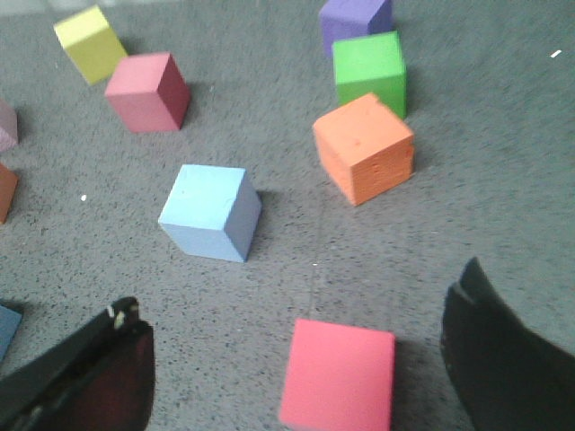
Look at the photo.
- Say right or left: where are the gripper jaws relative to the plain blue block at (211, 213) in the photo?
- right
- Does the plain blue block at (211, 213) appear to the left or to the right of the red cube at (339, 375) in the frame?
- left
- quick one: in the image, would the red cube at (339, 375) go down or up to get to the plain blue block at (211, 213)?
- up
